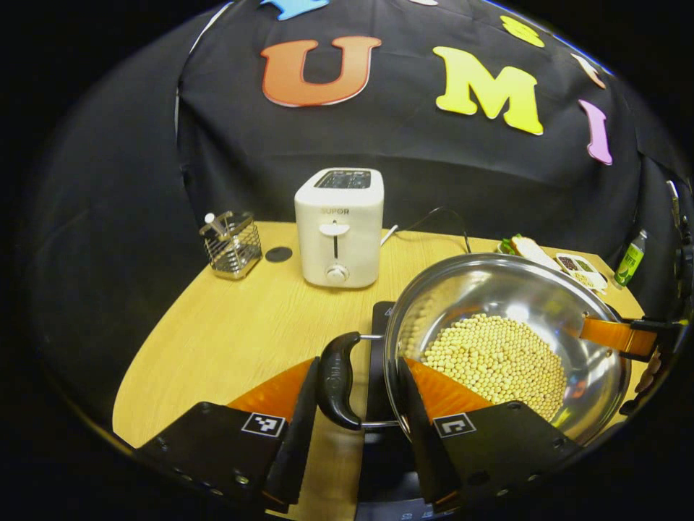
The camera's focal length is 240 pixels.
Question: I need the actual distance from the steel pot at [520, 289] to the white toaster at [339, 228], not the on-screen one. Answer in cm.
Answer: 23

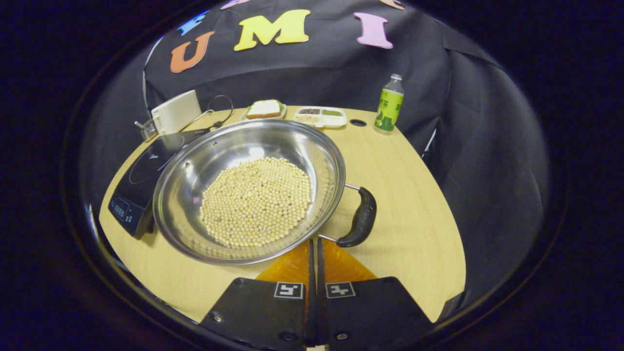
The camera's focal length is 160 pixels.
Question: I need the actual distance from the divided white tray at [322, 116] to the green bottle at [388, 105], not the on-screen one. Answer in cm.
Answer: 20

